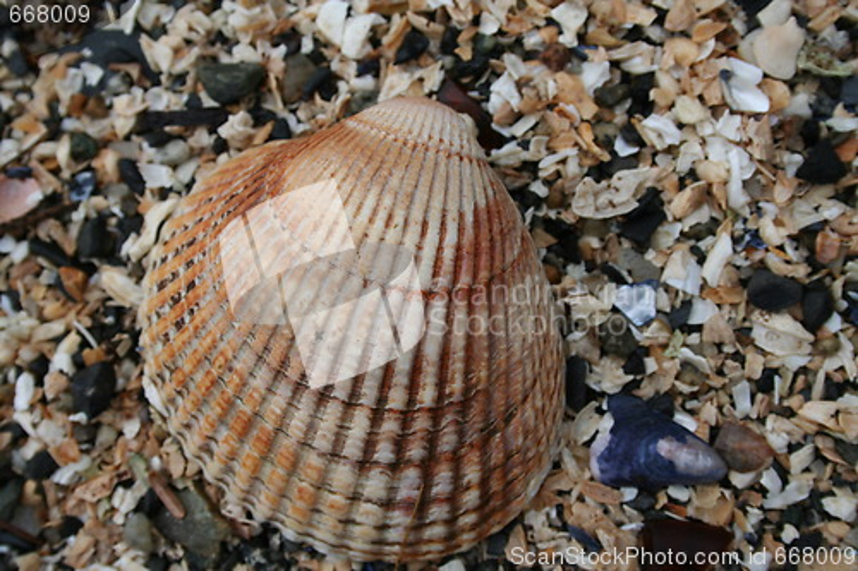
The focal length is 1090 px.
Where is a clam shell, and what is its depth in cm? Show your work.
Pixel: (361, 336)
Edges: (285, 144), (440, 556)
Size in pixels = √((440 - 285)² + (556 - 144)²) = 440 px
Real size ≈ 3.7 cm
Distance from the camera = focal length × real size / size in pixels = 1090 × 3.7 / 440 = 9.2 cm
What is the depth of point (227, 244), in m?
0.093
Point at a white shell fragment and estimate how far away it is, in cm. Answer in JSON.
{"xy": [611, 194], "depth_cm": 10.2}
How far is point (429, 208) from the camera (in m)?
0.089
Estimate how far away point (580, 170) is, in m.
0.103
